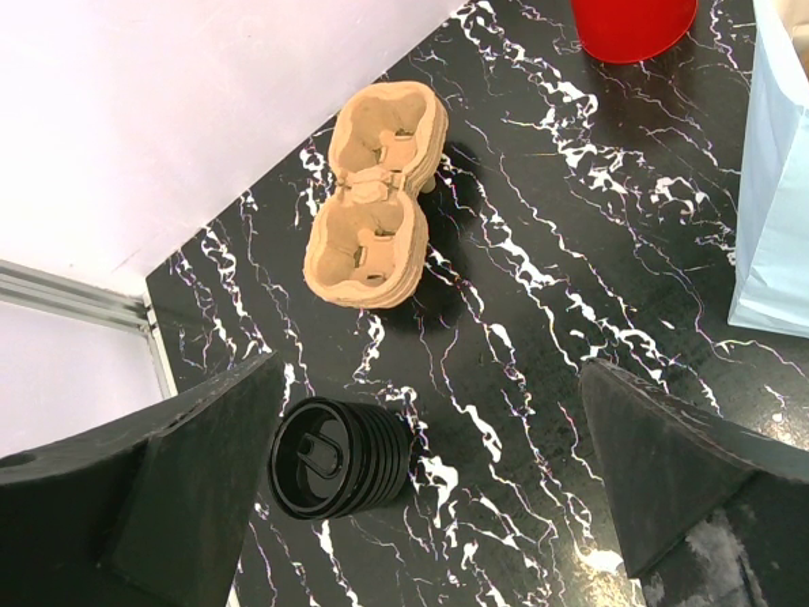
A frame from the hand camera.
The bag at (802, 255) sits 202 millimeters from the gripper's fingertips.
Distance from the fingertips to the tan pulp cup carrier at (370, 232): 377 millimeters.
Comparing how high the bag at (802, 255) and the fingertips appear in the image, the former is higher.
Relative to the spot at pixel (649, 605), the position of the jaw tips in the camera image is higher.
